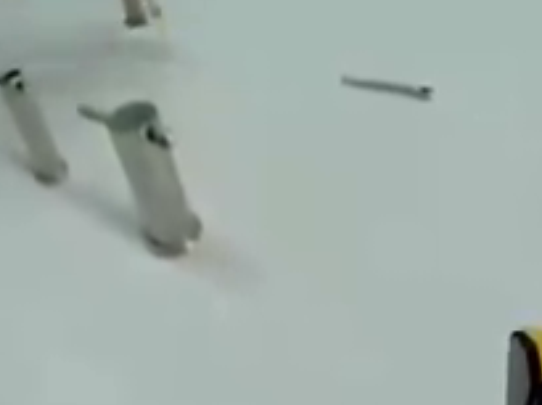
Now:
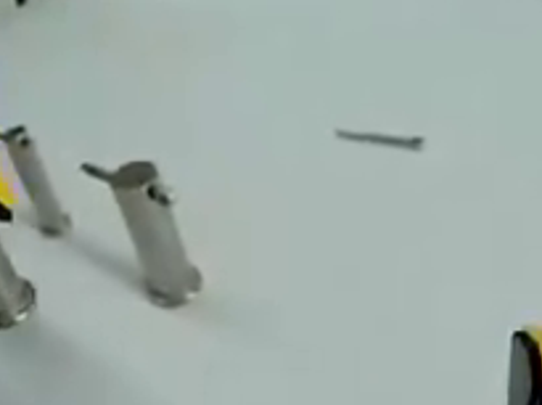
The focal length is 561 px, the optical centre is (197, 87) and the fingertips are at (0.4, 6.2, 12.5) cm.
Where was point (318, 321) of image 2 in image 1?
[321, 273]
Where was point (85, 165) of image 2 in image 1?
[82, 107]
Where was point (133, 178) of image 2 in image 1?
[131, 120]
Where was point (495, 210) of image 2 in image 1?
[503, 165]
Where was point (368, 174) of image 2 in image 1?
[374, 124]
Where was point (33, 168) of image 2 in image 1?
[28, 112]
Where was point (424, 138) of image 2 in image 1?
[432, 88]
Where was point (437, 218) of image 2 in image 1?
[444, 170]
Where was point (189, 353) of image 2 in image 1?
[187, 306]
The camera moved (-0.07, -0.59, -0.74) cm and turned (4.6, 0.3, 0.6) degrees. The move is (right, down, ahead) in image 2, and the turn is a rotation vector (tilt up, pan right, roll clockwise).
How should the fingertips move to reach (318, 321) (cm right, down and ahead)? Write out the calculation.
In image 1: (321, 273)
Lens distortion: too large to triangulate
Estimated depth ≈ 20.5 cm
Right of the camera ≈ 4.8 cm
Down from the camera ≈ 9.3 cm
Offset = (right, down, depth) − fingertips = (4.8, 9.3, 20.5) − (0.4, 6.2, 12.5) = (4.4, 3.1, 8.0) cm
Between the fingers? no
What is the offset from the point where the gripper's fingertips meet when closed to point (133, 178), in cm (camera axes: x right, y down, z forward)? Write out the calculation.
In image 1: (131, 120)
Lens distortion: too large to triangulate
Estimated depth ≈ 20.9 cm
Right of the camera = (x − centre x) × depth / focal length = (133 − 197) × 20.9 / 561 = -2.4 cm
Down from the camera = (y − centre y) × depth / focal length = (178 − 87) × 20.9 / 561 = 3.4 cm
Offset = (right, down, depth) − fingertips = (-2.4, 3.4, 20.9) − (0.4, 6.2, 12.5) = (-2.8, -2.8, 8.4) cm
Between the fingers? no
